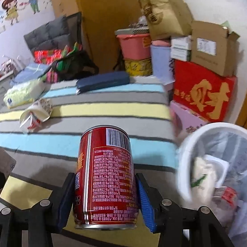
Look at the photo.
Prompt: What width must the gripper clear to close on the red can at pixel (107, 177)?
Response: about 1.7 inches

